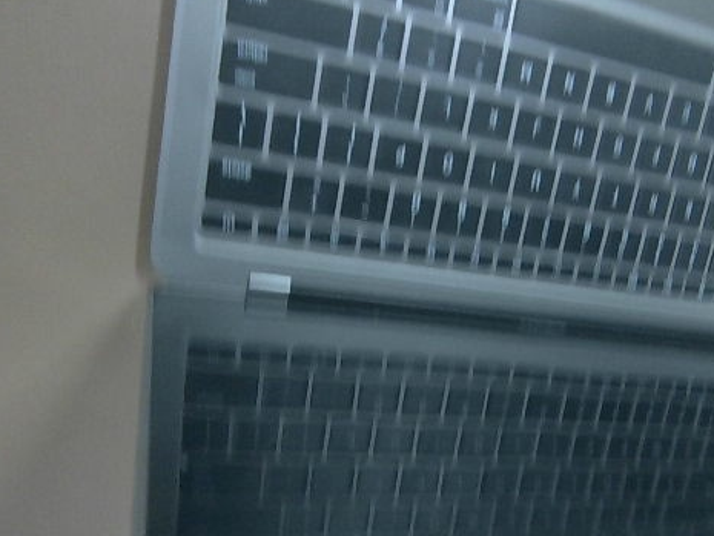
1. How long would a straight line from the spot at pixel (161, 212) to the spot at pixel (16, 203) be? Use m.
0.046m
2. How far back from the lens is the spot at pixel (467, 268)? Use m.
0.281m
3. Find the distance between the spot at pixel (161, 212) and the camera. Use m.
0.248m
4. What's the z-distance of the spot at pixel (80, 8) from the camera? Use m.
0.237m
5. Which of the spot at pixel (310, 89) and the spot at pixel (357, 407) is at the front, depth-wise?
the spot at pixel (357, 407)
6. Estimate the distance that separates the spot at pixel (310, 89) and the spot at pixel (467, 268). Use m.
0.090m
